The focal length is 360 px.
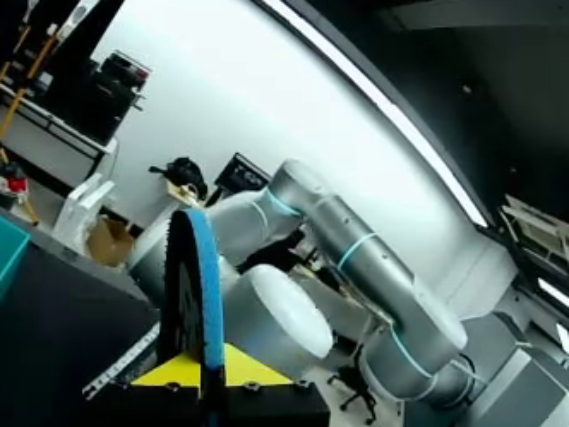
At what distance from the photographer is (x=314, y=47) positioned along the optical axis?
10.361 ft

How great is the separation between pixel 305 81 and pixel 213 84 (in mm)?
871

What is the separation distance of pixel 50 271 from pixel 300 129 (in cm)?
284.6

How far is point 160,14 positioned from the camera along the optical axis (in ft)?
8.526

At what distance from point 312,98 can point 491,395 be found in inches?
122.33

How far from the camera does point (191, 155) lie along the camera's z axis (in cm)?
312.1

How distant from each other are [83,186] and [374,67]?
2.664m

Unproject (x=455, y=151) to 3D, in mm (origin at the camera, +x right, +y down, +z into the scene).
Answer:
(1926, -660, 3689)

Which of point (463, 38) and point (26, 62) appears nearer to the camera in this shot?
point (26, 62)

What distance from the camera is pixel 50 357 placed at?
57.9 cm

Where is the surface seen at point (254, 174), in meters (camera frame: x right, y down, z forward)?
(-0.271, -0.360, 3.299)

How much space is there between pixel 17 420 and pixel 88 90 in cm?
247.3

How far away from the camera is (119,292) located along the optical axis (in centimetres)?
98.5

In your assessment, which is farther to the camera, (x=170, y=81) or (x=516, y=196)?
(x=516, y=196)

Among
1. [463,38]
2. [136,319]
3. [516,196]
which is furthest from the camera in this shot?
[516,196]

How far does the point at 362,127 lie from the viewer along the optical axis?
3593 millimetres

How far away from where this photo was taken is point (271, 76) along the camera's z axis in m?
3.115

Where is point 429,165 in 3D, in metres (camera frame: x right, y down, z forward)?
(1.744, -0.551, 4.058)

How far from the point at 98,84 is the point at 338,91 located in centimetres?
219.5

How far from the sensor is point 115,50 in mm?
2573

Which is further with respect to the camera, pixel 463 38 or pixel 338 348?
pixel 338 348

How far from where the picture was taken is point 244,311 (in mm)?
261

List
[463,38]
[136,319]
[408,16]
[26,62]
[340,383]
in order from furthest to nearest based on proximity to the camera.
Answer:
[340,383] > [463,38] > [408,16] > [26,62] > [136,319]
